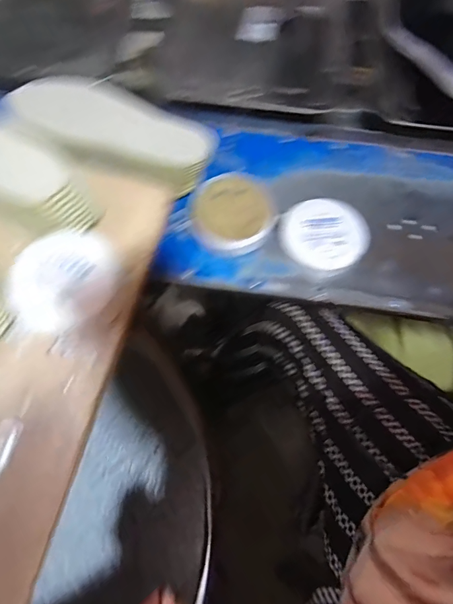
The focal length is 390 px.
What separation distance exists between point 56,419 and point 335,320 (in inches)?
14.43

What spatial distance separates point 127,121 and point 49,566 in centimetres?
80.2

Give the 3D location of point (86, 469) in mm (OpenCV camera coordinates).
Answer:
(-282, 338, 778)

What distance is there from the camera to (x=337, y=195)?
1.738 feet

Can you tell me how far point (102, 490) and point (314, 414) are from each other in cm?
51.7

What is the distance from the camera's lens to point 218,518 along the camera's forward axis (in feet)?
2.758

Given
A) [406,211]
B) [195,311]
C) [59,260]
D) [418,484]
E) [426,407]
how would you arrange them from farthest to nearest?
[195,311] → [406,211] → [426,407] → [59,260] → [418,484]

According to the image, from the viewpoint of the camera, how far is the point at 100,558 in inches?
29.69

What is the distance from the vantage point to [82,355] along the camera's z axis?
1.335 ft

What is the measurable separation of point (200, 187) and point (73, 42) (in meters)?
0.467

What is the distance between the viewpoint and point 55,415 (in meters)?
0.390

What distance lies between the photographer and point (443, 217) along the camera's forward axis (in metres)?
0.512

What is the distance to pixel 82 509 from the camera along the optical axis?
2.506ft

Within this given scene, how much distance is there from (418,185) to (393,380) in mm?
263

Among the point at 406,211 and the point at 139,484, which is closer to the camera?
the point at 406,211

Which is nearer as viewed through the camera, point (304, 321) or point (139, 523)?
point (304, 321)

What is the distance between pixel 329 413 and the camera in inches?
19.19

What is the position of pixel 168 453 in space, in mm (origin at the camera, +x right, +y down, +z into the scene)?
(-114, 299, 760)

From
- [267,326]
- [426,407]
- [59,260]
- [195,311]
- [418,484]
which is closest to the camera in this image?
[418,484]

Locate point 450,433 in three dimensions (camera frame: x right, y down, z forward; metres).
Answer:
(0.243, 0.142, 0.417)

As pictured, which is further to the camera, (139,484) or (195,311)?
(195,311)

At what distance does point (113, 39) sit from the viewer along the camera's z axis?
0.706 metres

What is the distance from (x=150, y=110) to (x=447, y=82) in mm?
356
